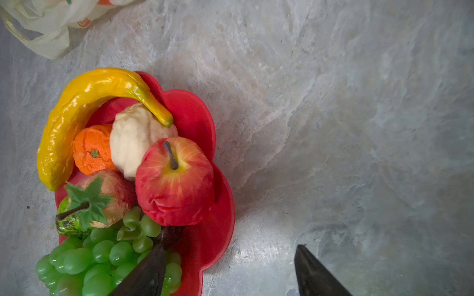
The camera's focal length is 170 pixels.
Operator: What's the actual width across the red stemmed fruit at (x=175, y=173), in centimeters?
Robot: approximately 5.6 cm
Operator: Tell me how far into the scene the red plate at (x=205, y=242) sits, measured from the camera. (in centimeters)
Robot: approximately 15.4 cm
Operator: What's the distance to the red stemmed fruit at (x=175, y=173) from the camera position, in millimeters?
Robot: approximately 122 mm
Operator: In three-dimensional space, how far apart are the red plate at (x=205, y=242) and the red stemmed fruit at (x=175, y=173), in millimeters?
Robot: approximately 72 mm
